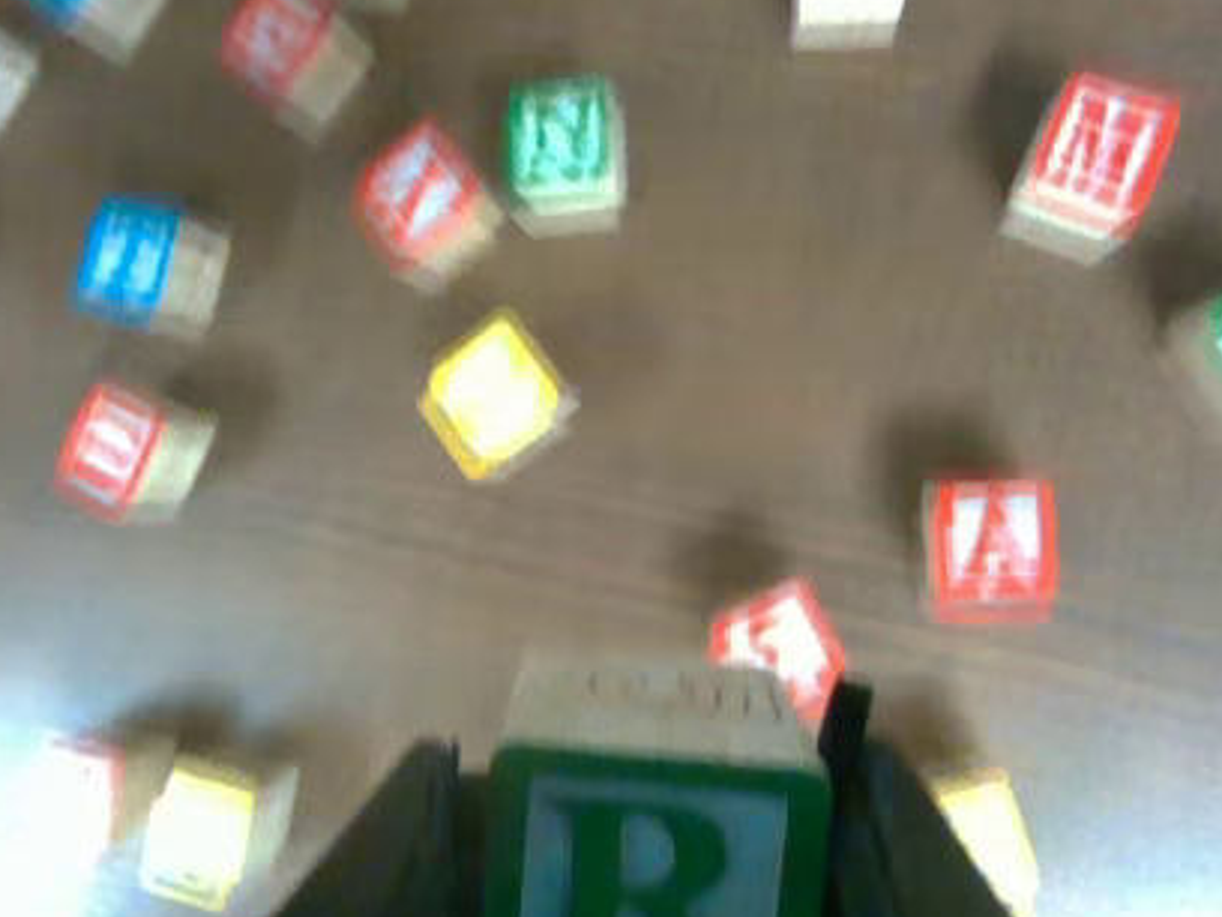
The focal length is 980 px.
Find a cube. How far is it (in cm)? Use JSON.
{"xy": [561, 124], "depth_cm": 28.9}
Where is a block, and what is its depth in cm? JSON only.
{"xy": [1106, 133], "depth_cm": 25.9}
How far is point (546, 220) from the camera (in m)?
0.32
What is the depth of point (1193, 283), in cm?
28.2
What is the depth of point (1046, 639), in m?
0.29
